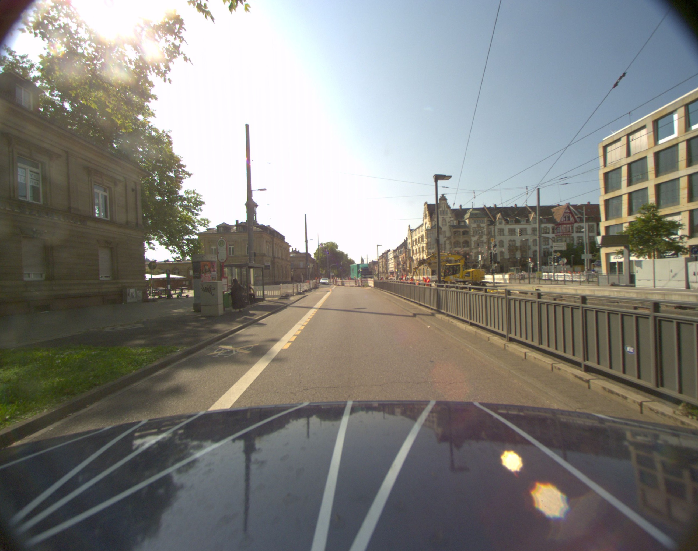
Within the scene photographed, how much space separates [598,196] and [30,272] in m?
56.9

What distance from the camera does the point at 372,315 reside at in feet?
33.7

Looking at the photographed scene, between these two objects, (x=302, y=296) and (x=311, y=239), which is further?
(x=311, y=239)

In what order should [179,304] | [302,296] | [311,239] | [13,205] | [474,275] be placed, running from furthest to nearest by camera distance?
[311,239] → [474,275] → [302,296] → [179,304] → [13,205]

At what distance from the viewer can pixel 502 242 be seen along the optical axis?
2937 inches

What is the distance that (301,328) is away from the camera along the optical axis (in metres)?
8.37

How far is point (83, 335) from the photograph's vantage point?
25.5ft

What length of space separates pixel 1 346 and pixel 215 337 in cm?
538

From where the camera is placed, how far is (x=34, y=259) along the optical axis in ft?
39.8

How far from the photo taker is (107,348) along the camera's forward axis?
6144mm

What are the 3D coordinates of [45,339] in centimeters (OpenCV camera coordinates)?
(-911, 182, 731)

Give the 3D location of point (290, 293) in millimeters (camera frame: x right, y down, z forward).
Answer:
(-5721, 1516, 23622)

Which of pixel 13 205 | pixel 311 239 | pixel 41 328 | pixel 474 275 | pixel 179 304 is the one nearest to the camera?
pixel 41 328

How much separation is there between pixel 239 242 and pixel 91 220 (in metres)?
31.6

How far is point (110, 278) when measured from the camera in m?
16.0

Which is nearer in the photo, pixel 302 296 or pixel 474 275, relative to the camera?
pixel 302 296

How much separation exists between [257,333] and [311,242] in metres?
39.6

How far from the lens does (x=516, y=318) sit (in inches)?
165

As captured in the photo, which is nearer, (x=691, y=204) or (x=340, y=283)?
(x=691, y=204)

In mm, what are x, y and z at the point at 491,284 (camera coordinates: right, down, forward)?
(16547, 769, 28807)

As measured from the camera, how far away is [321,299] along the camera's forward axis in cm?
1874

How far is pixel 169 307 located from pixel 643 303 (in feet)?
82.0

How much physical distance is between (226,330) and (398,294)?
9.32 m
